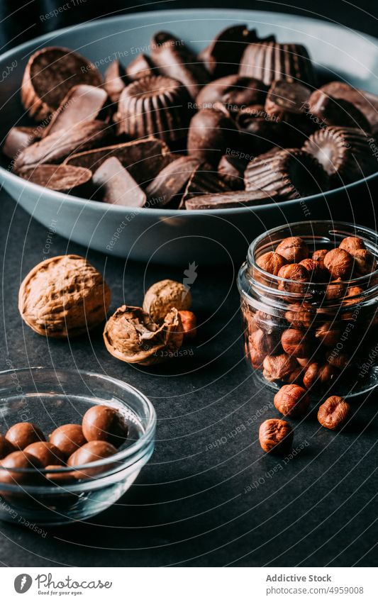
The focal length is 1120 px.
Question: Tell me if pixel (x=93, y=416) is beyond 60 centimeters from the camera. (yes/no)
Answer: no

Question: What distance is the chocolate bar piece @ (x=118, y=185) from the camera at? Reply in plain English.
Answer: Roughly 52.6 centimeters.

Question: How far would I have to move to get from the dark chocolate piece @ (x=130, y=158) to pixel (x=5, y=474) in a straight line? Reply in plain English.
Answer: The distance is about 19.7 centimeters.

